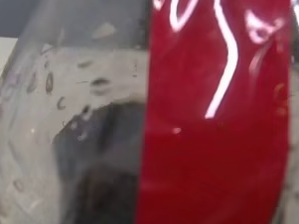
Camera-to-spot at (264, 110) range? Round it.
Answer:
7 cm.
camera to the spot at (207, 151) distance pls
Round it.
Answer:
7 cm.
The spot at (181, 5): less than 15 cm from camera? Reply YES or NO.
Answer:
YES.
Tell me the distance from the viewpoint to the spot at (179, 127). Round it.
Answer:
7 cm.
